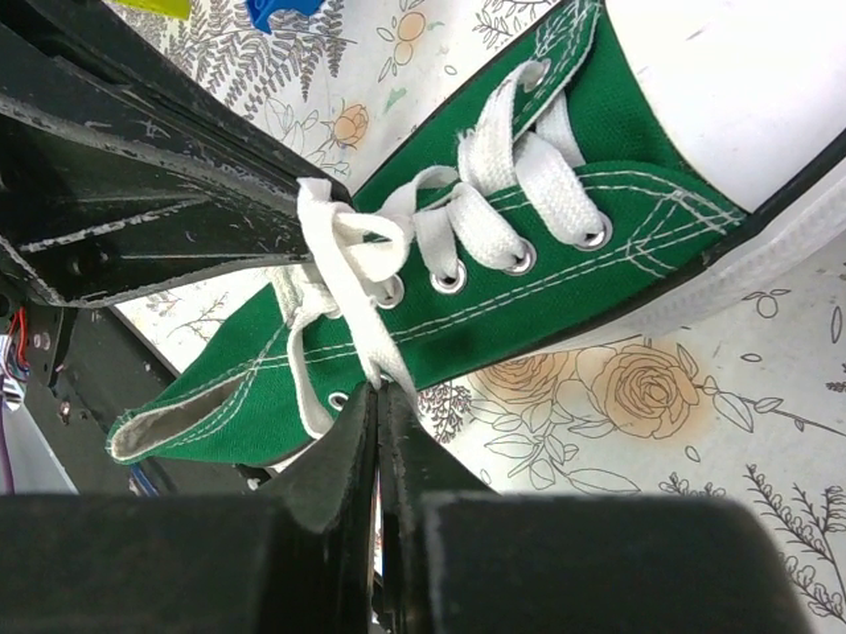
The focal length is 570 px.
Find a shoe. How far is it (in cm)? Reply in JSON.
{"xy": [678, 138], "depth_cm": 11.7}
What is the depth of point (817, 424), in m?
0.138
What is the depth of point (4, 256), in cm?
14.3
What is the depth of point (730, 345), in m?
0.150
